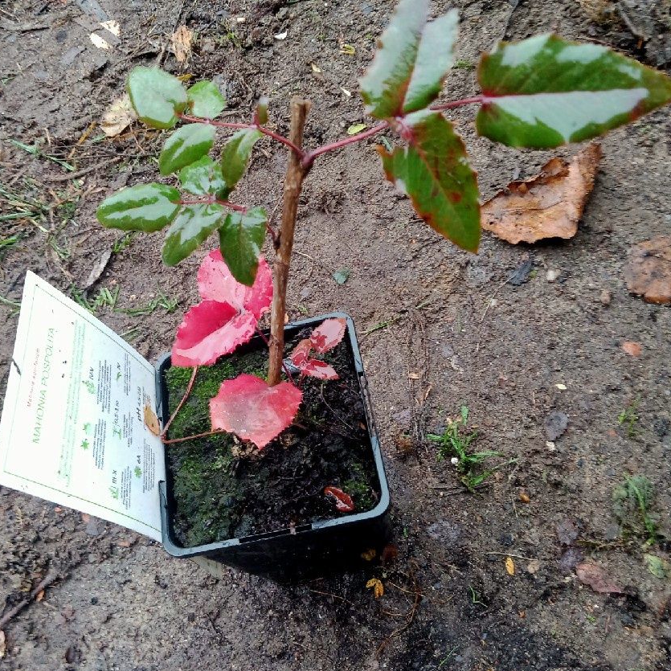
Range to the black plastic pot located at 300,538? I need it in mm.
378
In this picture, how far from the camera is the plant label tag? I need it in mm.
344
